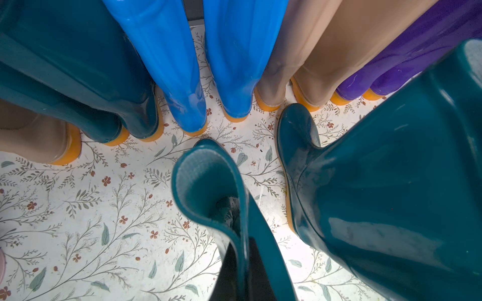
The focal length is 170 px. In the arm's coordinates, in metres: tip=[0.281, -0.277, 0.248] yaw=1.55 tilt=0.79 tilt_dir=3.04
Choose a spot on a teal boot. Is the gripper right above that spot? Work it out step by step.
Teal boot: at (384, 204)
Going straight down, the gripper lands at: (231, 220)
Error right in the image ≈ 0.116 m
Error up in the image ≈ 0.021 m
Image right, in the arm's axes = (cos(yaw), sin(yaw)) = (cos(1.55), sin(1.55)) = (0.021, 1.000)
Image up, in the arm's axes = (-sin(yaw), cos(yaw)) = (-1.000, 0.021)
Move = error right × image right + error up × image up = 0.116 × (0.021, 1.000) + 0.021 × (-1.000, 0.021) = (-0.019, 0.116) m
Goal = tip + move = (0.281, -0.277) + (-0.019, 0.116) = (0.262, -0.161) m
Distance to move = √((-0.019)² + 0.116²) = 0.118 m
Lined up (within 0.02 m)? 0.118 ≥ 0.02, so no
